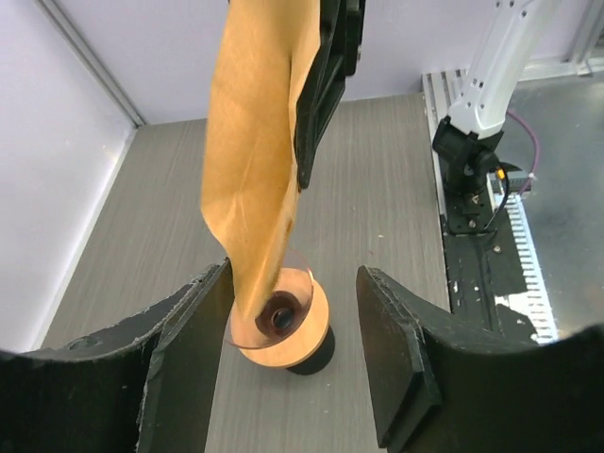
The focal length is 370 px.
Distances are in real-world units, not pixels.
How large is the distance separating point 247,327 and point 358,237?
10.77 inches

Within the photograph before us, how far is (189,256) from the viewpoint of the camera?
695 mm

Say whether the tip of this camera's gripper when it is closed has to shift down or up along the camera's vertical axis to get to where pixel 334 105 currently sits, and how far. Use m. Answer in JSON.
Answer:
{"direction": "up", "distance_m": 0.094}

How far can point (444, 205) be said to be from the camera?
621 mm

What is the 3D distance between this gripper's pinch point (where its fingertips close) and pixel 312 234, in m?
0.51

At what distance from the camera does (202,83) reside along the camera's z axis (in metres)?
0.87

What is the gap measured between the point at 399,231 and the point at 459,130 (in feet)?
0.61

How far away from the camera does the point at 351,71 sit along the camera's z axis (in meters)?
0.23

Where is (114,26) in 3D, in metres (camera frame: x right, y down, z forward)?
(-0.396, -0.424, 0.771)

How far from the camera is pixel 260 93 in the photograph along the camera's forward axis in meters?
0.16

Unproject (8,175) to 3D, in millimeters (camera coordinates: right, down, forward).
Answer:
(-525, -95, 654)

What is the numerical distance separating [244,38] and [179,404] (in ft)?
0.44

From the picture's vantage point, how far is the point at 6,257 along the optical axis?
64.2 centimetres

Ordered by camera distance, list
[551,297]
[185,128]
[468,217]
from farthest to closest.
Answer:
1. [185,128]
2. [468,217]
3. [551,297]

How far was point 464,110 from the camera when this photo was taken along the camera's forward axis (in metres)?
0.50

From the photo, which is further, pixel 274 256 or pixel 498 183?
pixel 498 183

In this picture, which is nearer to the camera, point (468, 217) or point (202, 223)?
point (468, 217)

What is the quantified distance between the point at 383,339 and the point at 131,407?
68mm

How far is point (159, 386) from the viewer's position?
2.87 inches

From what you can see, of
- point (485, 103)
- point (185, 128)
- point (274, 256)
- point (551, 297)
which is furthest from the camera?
point (185, 128)

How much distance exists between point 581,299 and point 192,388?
0.58m

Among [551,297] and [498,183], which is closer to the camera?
[551,297]

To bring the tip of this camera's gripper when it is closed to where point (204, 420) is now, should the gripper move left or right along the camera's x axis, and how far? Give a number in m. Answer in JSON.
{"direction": "left", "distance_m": 0.026}

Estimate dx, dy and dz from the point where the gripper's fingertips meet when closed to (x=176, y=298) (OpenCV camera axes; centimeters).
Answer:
(-3.2, 0.2, -4.5)

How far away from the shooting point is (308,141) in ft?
0.65

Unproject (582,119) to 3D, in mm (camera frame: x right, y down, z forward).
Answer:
(504, -196, 659)

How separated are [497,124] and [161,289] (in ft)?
1.97
